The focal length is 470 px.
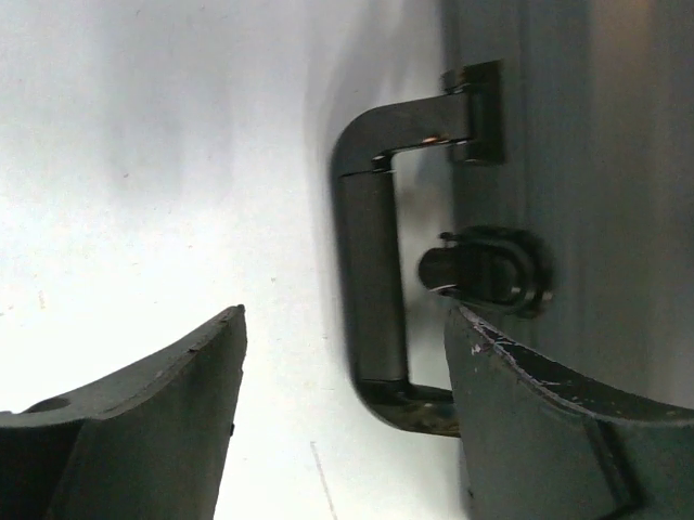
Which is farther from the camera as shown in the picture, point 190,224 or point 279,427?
point 279,427

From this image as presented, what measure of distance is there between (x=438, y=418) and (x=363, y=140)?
119 mm

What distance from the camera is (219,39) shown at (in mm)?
182

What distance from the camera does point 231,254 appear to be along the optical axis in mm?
193

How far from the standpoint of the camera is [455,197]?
209mm

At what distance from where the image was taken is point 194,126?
183mm

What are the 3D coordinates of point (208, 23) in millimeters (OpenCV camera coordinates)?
(-54, -92, 180)

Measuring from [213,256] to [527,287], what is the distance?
0.12 m

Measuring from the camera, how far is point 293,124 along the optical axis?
7.69 inches

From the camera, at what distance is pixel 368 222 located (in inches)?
7.52

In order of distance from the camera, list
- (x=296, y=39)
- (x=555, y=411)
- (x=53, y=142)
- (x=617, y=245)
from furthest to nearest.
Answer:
(x=296, y=39), (x=53, y=142), (x=617, y=245), (x=555, y=411)

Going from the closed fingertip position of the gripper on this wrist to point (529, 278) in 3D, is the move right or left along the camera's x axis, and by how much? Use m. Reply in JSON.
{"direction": "right", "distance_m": 0.065}

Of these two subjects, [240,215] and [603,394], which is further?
[240,215]

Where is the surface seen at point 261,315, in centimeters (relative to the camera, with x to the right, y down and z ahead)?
(-3.6, 2.4, 20.0)

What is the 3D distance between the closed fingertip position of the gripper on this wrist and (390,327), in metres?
0.05

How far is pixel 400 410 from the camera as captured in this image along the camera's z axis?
20.0 centimetres

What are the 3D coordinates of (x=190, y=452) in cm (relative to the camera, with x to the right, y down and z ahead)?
(-3.3, 4.0, 9.6)

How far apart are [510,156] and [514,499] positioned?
12.1 cm

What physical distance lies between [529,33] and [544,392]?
0.410ft

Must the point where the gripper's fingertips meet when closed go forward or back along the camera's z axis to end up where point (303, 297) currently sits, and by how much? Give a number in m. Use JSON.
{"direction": "forward", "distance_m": 0.056}

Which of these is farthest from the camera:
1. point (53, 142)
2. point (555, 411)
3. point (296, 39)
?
point (296, 39)

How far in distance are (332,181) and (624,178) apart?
10.6 cm

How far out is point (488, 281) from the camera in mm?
176

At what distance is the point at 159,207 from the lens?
181mm

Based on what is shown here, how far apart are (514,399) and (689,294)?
10.2 centimetres

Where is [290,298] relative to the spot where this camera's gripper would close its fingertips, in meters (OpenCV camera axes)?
(-0.024, -0.002, 0.054)
